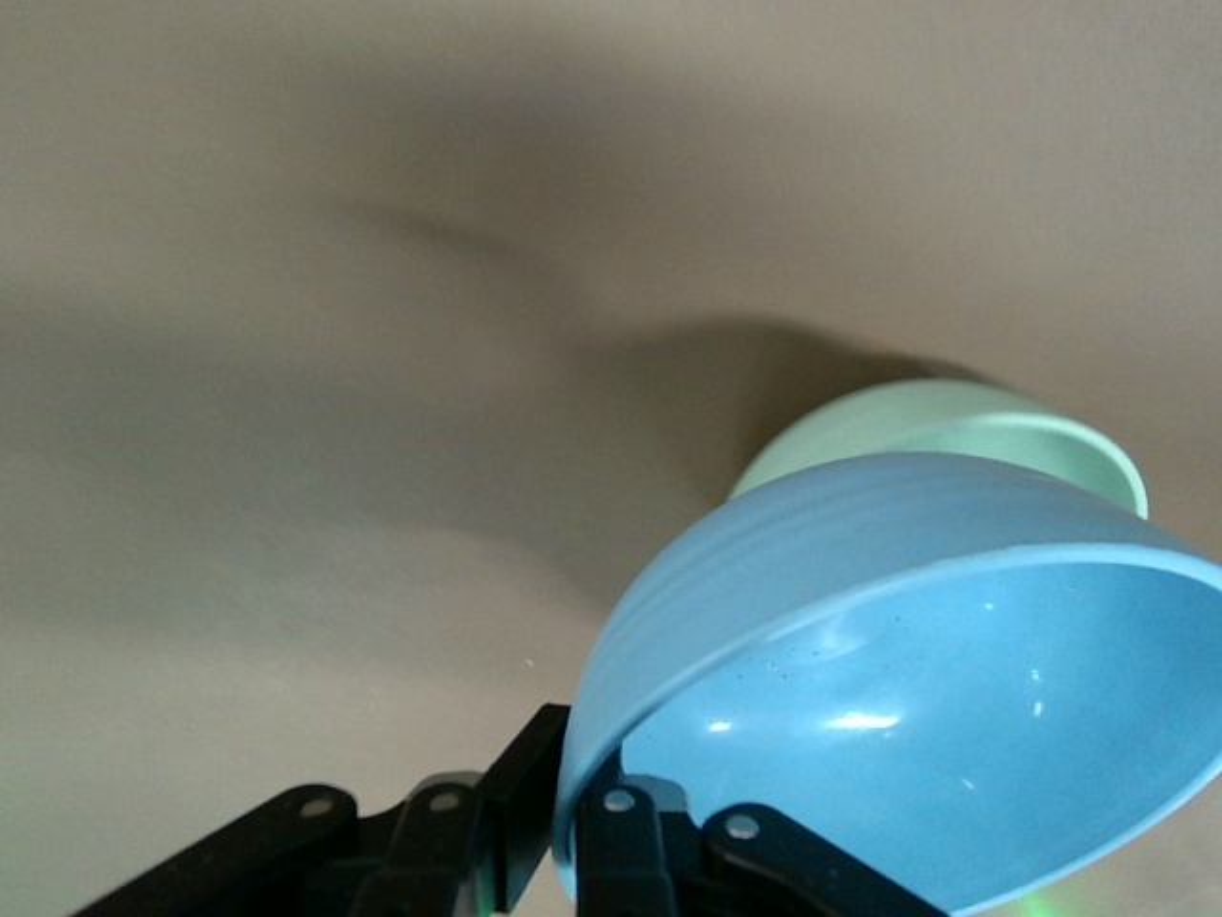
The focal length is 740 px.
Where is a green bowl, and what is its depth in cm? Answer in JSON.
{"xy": [993, 430], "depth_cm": 22.2}
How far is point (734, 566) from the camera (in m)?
0.113
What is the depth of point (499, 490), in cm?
25.3
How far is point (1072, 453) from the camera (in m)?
0.226
